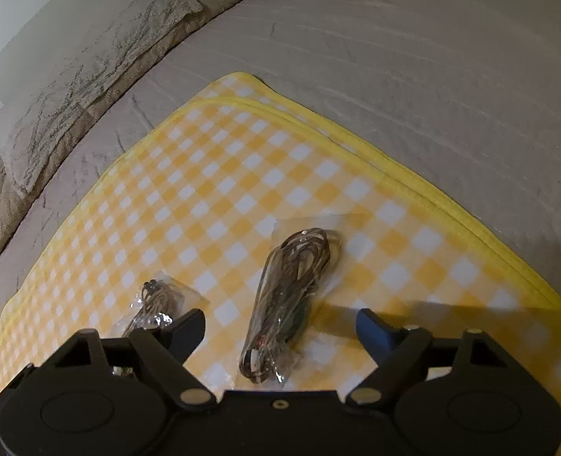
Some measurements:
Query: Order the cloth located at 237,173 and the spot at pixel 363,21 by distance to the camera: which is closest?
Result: The cloth located at 237,173.
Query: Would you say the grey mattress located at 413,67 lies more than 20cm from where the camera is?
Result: Yes.
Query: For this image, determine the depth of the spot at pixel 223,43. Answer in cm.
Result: Roughly 50.9cm.
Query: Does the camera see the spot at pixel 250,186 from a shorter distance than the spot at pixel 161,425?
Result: No.
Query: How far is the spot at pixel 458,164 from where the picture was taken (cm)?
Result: Roughly 22.1cm.
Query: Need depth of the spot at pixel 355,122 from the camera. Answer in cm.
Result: Roughly 28.9cm.
